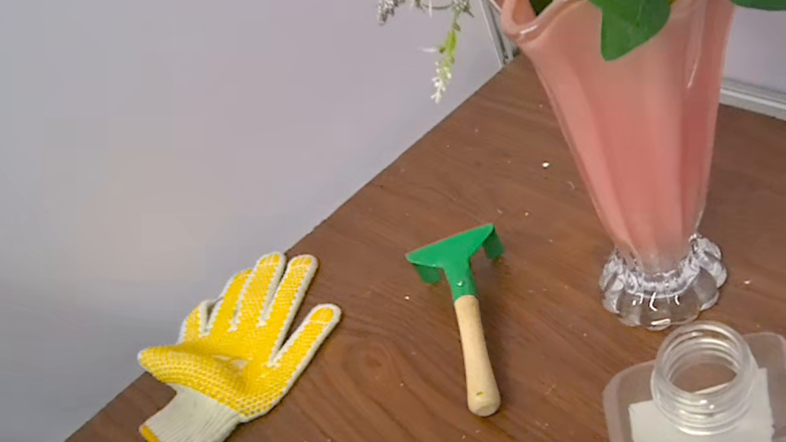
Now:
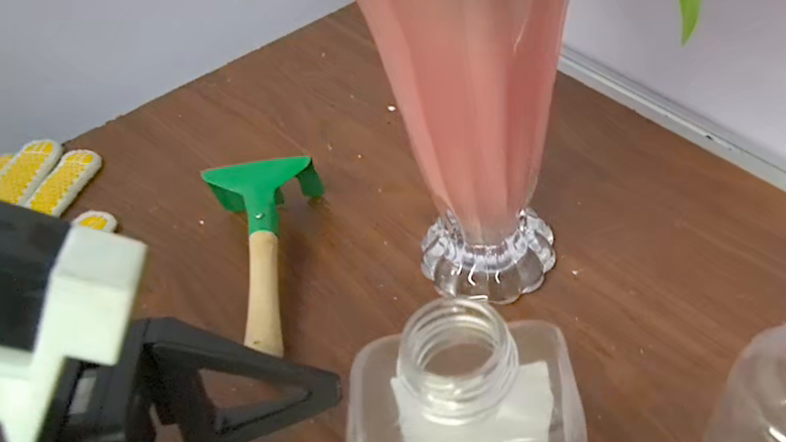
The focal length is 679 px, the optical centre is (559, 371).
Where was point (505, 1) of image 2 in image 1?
[680, 54]
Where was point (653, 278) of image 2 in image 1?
out of view
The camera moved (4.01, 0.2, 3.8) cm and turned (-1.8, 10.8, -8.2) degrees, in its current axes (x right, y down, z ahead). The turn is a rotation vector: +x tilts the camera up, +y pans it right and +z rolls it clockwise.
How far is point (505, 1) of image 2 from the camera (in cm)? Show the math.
In image 1: (680, 54)
Lens distortion: small, but non-square pixels can throw off triangulation
Depth by eye ≈ 30.0 cm
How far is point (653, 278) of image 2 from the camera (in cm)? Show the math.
In image 1: out of view, so can't triangulate
Depth by eye ≈ 48.0 cm
